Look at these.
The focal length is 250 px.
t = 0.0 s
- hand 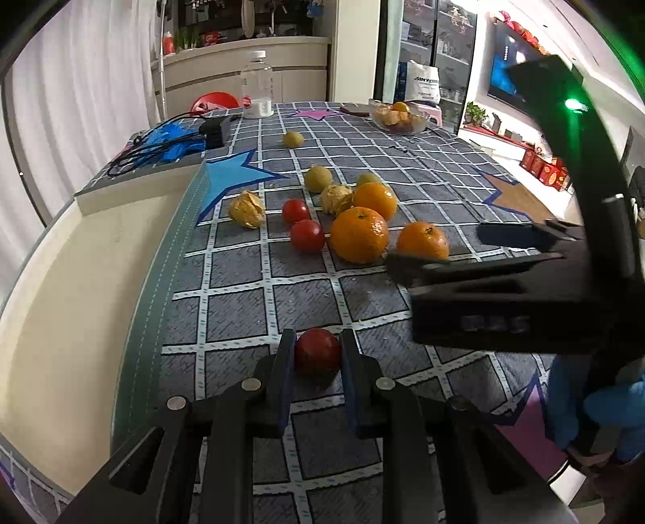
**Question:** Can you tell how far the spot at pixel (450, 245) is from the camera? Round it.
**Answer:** 7 inches

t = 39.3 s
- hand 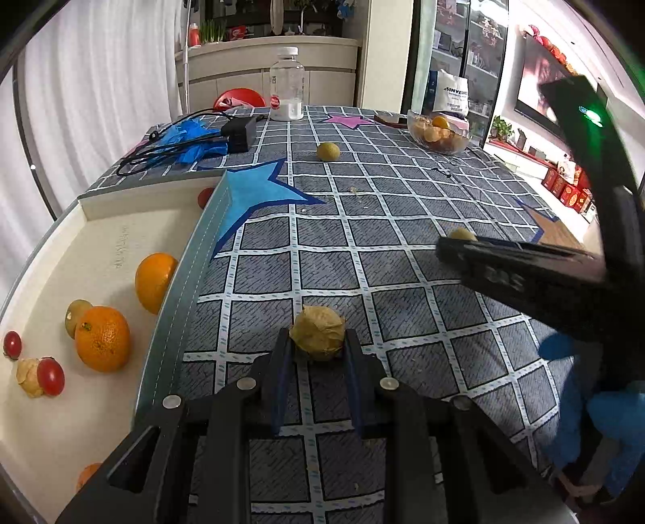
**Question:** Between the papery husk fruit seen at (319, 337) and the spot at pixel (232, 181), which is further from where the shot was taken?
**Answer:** the spot at pixel (232, 181)

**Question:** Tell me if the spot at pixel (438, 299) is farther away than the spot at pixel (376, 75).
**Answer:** nope

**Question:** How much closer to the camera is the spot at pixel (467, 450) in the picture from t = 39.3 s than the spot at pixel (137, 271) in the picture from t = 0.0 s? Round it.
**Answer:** 4 inches

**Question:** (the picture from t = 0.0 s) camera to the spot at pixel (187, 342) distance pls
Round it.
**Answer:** 5 inches

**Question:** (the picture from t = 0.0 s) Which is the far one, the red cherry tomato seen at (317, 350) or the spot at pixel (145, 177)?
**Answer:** the spot at pixel (145, 177)

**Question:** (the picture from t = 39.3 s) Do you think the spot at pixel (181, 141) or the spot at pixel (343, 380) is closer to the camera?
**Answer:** the spot at pixel (343, 380)

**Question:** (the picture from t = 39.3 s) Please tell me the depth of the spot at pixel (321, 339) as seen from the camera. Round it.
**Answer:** 4 inches

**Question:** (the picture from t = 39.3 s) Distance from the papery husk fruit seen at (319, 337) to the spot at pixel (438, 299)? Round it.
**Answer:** 4 inches

